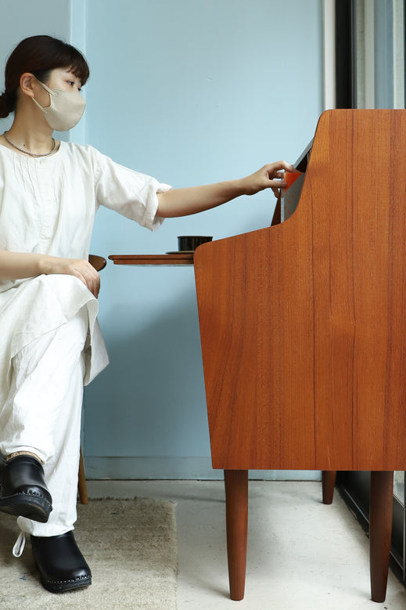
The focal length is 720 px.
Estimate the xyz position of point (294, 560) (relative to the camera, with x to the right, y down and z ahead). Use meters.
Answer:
(0.20, 0.58, 1.67)

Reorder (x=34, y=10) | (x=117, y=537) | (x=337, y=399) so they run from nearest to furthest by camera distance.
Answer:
1. (x=337, y=399)
2. (x=117, y=537)
3. (x=34, y=10)

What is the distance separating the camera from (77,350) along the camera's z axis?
5.15 ft

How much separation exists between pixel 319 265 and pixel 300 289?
0.18 feet

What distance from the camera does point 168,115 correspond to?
231 centimetres

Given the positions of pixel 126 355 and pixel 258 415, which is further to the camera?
pixel 126 355

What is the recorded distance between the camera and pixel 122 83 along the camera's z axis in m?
2.30

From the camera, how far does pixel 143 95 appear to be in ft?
7.58

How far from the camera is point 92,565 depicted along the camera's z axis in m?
1.59

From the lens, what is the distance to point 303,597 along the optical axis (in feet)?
4.84

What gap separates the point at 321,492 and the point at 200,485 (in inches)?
14.9

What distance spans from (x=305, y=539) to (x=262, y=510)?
0.24 meters

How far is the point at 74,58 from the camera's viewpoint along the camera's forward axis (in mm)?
1806

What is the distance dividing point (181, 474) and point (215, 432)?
101 centimetres

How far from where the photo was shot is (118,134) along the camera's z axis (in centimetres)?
231

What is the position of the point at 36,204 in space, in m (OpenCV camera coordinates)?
(-0.42, -0.25, 1.77)

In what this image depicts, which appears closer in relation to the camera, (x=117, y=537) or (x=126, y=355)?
(x=117, y=537)

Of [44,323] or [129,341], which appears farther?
[129,341]

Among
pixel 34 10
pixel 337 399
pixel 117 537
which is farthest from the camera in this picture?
pixel 34 10

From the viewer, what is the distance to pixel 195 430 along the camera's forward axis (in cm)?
236

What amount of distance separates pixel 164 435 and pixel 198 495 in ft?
0.82

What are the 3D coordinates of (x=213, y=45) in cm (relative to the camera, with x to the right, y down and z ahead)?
(3, -84, 230)

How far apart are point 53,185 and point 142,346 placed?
28.7 inches
